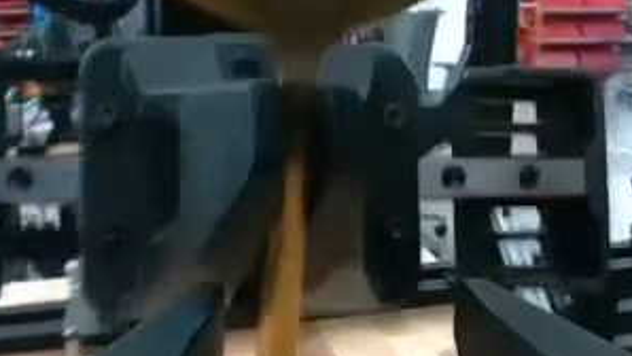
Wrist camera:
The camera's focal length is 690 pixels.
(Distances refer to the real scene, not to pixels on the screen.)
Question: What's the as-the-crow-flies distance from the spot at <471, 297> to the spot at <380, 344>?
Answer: approx. 54.5 cm

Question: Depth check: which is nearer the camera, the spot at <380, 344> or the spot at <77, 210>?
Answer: the spot at <77, 210>

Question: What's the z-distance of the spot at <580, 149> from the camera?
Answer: approx. 18.0 cm

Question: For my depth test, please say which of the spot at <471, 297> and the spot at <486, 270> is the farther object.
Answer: the spot at <486, 270>

